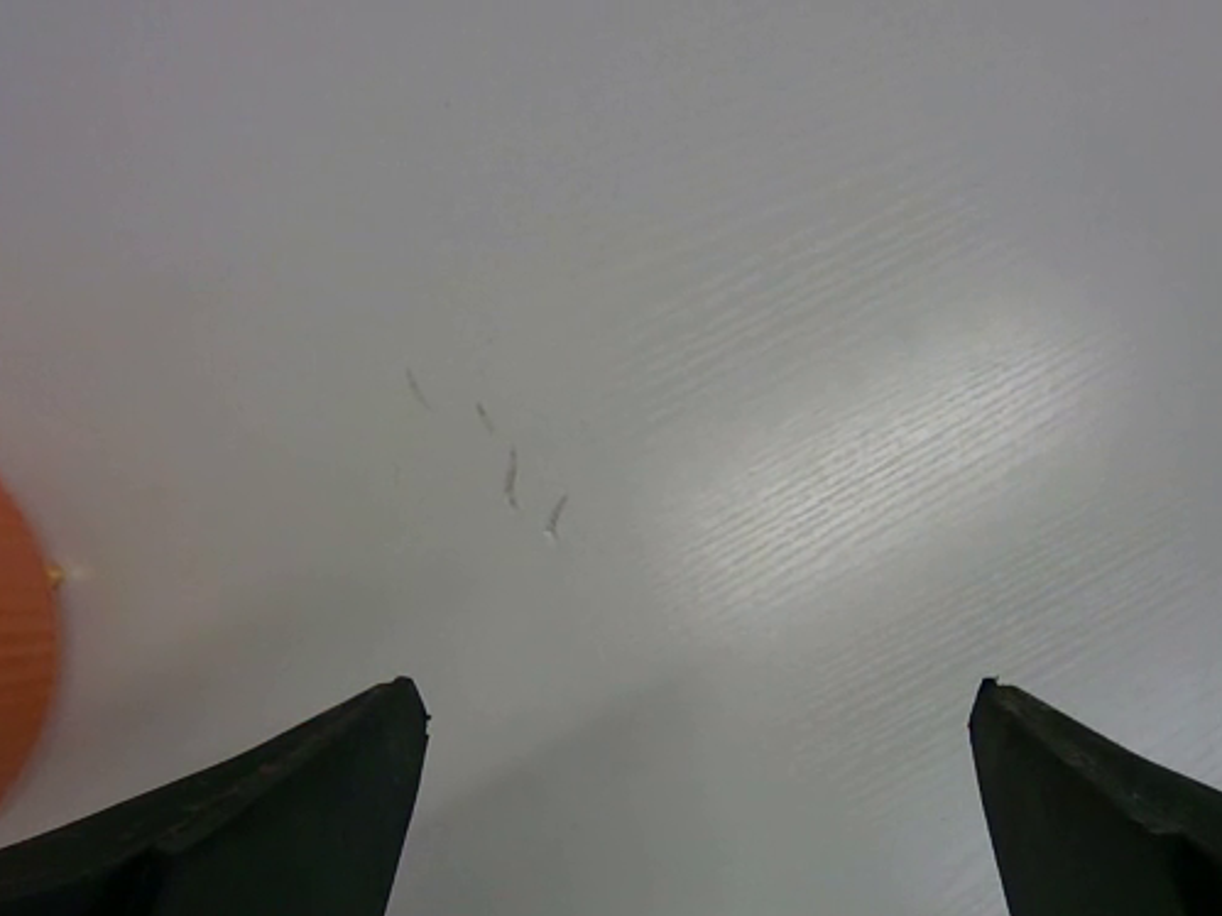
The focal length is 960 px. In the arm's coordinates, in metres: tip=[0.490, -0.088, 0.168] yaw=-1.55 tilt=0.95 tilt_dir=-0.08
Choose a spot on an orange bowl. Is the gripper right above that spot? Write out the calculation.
Orange bowl: pixel (1, 608)
Spot straight below the gripper: (648, 680)
Error right in the image ≈ -0.156 m
Error up in the image ≈ 0.019 m
Image right, in the arm's axes = (cos(yaw), sin(yaw)) = (cos(-1.55), sin(-1.55)) = (0.021, -1.000)
Image up, in the arm's axes = (-sin(yaw), cos(yaw)) = (1.000, 0.021)
Move = error right × image right + error up × image up = -0.156 × (0.021, -1.000) + 0.019 × (1.000, 0.021) = (0.016, 0.156) m
New position = tip + move = (0.490, -0.088) + (0.016, 0.156) = (0.506, 0.068) m
Distance to move = √(0.016² + 0.156²) = 0.157 m
Lined up (within 0.02 m)? 0.157 ≥ 0.02, so no
